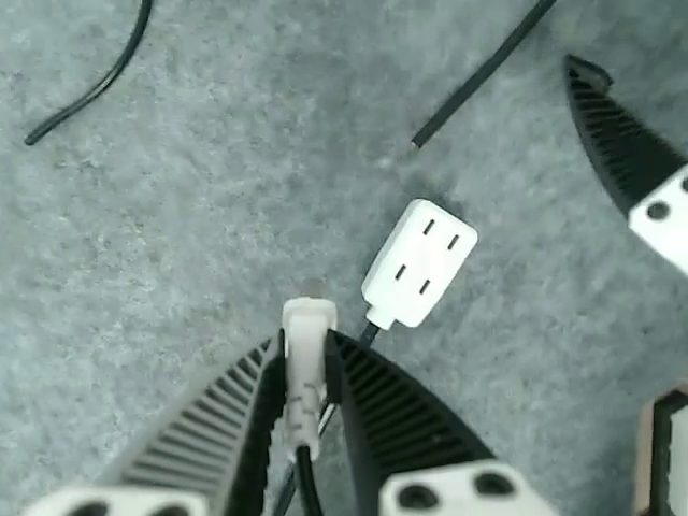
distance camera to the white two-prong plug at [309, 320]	12.3 centimetres.
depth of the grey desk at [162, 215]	22.2 centimetres.
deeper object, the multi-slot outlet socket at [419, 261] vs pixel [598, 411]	Pixel [598, 411].
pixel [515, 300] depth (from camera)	23.0 centimetres.
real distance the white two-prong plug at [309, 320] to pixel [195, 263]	11.9 centimetres.
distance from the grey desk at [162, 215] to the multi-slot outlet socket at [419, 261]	11.8 centimetres.
